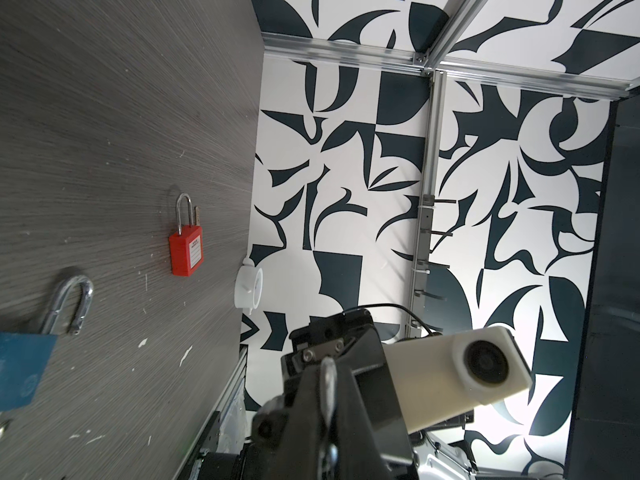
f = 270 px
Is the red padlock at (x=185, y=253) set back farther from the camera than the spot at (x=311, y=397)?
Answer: Yes
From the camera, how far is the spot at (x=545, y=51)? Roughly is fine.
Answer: 23 inches
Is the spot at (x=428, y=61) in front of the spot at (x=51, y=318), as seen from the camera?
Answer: No
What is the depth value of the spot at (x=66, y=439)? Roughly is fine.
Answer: 8 inches
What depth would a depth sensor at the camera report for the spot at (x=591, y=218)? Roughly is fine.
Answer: 28 inches
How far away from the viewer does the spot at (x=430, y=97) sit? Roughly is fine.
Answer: 27 inches
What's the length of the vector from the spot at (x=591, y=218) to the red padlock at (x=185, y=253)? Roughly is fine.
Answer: 39 inches
